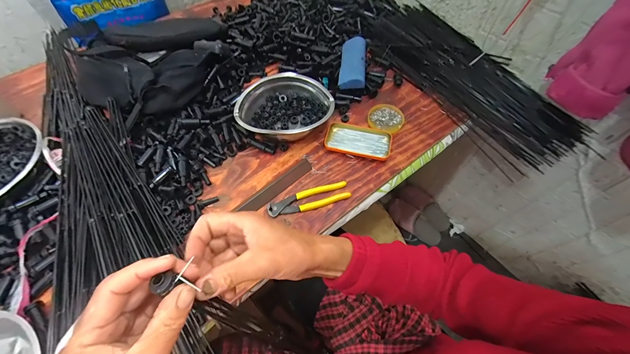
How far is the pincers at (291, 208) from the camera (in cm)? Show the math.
Edge pixels: (268, 214), (349, 192)
Real size ≈ 16.9 cm
Apparent size = √((349 − 268)² + (214 − 192)²) = 84 px
Focal length ≈ 270 px
Distance = focal length × real size ÷ apparent size = 270 × 16.9 ÷ 84 = 54.3 cm
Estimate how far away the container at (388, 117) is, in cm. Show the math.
Edge pixels: (367, 118), (404, 118)
Real size ≈ 9.0 cm
Apparent size = 404 − 367 = 37 px
Distance = focal length × real size ÷ apparent size = 270 × 9.0 ÷ 37 = 65.7 cm
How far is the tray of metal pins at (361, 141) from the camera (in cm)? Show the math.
Edge pixels: (326, 134), (390, 147)
Real size ≈ 14.8 cm
Apparent size = √((390 − 326)² + (147 − 134)²) = 65 px
Distance = focal length × real size ÷ apparent size = 270 × 14.8 ÷ 65 = 61.5 cm
